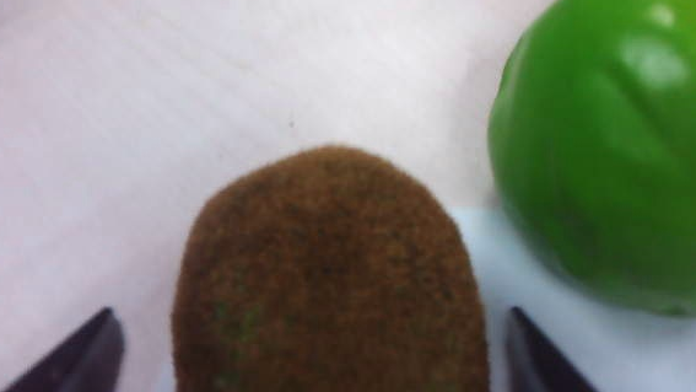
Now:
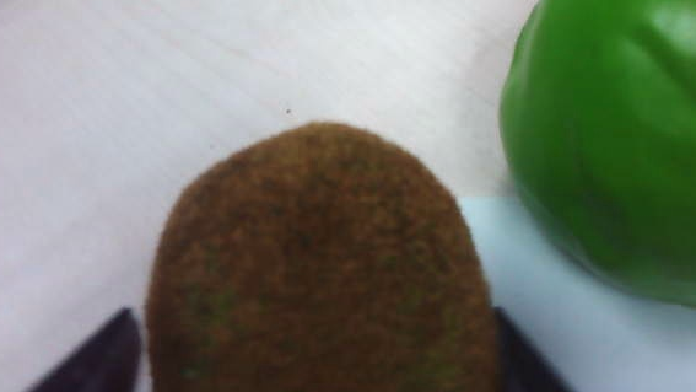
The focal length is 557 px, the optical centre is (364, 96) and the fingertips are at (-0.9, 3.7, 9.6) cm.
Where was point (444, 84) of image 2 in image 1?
[438, 101]
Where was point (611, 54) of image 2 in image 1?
[586, 85]
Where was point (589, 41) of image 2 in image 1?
[567, 72]
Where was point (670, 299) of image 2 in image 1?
[637, 306]
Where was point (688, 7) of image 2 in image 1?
[654, 46]
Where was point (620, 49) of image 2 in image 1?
[594, 81]
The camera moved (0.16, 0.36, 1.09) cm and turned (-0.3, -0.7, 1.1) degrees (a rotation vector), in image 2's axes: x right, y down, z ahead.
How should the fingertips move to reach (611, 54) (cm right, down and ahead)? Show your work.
In image 1: (586, 85)
Lens distortion: small
With the camera's turn undone = (586, 85) rotated by (0.3, 0.7, -1.1) degrees = (594, 78)
Parallax in y = 78 − 54 = 24 px
Pixels from centre = 78 − 96 = -18 px
Depth = (focal length × move down − pixels from centre × move ahead) / parallax = (557 × 0.36 − (-18) × 1.09) / 24 = (200.52 − (-19.62)) / 24 = 220.14 / 24 = 9.2 cm
Right of the camera = (x − centre x) × depth / focal length = (611 − 364) × 9.2 / 557 = 4.1 cm
Down from the camera = (y − centre y) × depth / focal length = (54 − 96) × 9.2 / 557 = -0.7 cm
Offset = (right, down, depth) − fingertips = (4.1, -0.7, 9.2) − (-0.9, 3.7, 9.6) = (5.0, -4.4, -0.4) cm
Would closing now pinch that exact spot? no
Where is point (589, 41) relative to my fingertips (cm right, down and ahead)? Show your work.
In image 1: (567, 72)
Lens distortion: small
With the camera's turn undone = (567, 72) rotated by (0.3, 0.7, -1.1) degrees = (574, 65)
Parallax in y = 65 − 41 = 24 px
Pixels from centre = 65 − 96 = -31 px
Depth = (focal length × move down − pixels from centre × move ahead) / parallax = (557 × 0.36 − (-31) × 1.09) / 24 = (200.52 − (-33.79)) / 24 = 234.31 / 24 = 9.8 cm
Right of the camera = (x − centre x) × depth / focal length = (589 − 364) × 9.8 / 557 = 4.0 cm
Down from the camera = (y − centre y) × depth / focal length = (41 − 96) × 9.8 / 557 = -1.0 cm
Offset = (right, down, depth) − fingertips = (4.0, -1.0, 9.8) − (-0.9, 3.7, 9.6) = (4.9, -4.7, 0.2) cm
Would closing now pinch that exact spot? no
